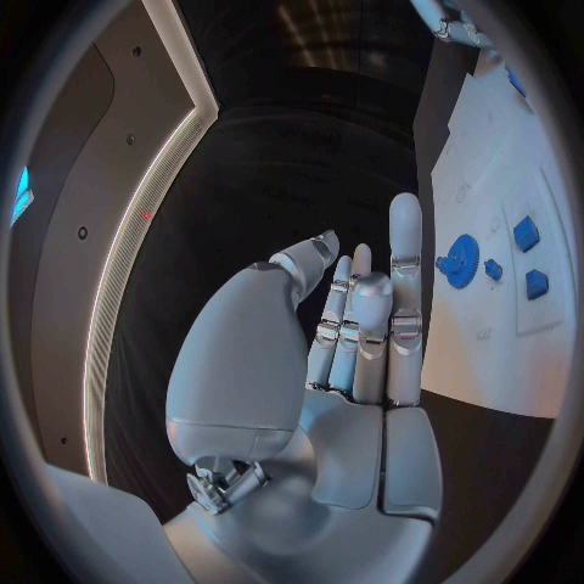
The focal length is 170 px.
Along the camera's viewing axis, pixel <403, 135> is 25.7 inches out.
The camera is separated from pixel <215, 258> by 28.4 inches.
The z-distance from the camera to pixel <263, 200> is 28.7 inches.
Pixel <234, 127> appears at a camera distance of 37.7 inches.
